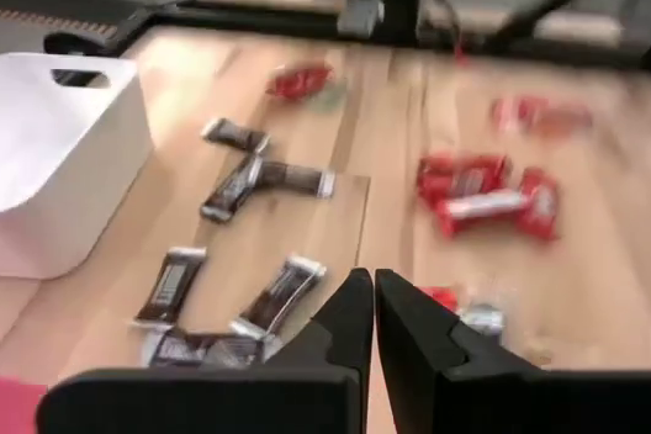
If horizontal pixel positions are counted from the image's left edge, is the red candy bar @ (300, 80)'s value larger or smaller than the gripper's? smaller
In the camera image, with column numbers increasing rightward, does the red candy bar have a smaller or larger column number than the gripper? smaller
